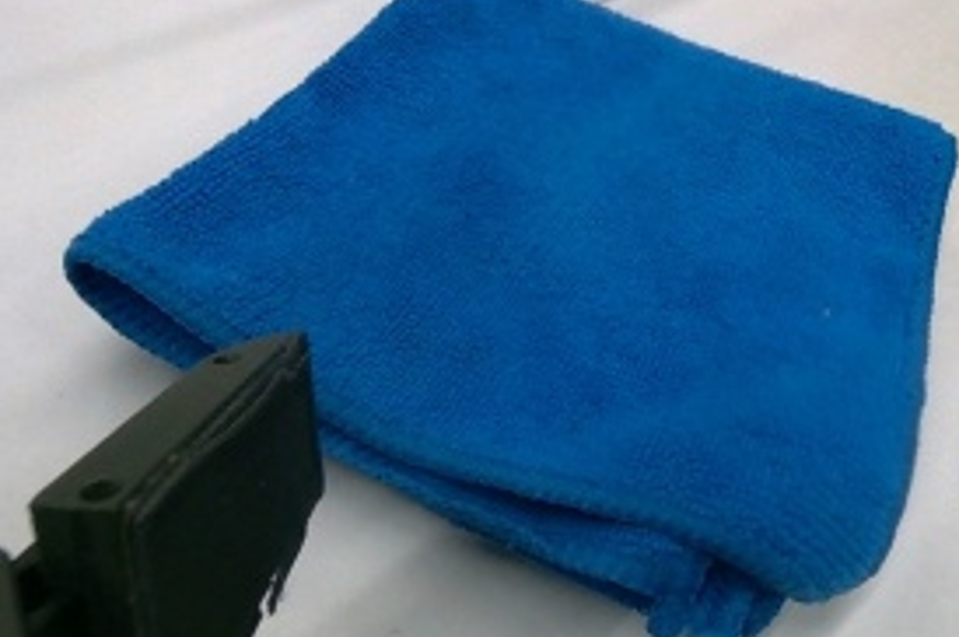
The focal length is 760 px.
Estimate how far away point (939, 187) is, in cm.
19.0
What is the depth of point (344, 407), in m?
0.14
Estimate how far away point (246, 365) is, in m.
0.08
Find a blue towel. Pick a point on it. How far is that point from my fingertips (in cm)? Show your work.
Where the fingertips would meet: pixel (629, 369), depth ~ 11.4 cm
Blue towel: pixel (582, 229), depth ~ 17.3 cm
Forward = object depth - fingertip depth = 17.3 - 11.4 = 5.9 cm
Right of the fingertips ~ -0.5 cm
Down from the fingertips ~ -2.8 cm
Distance = sqrt(forward**2 + right**2 + down**2) = sqrt(5.9**2 + (-0.5)**2 + (-2.8)**2) = 6.5 cm
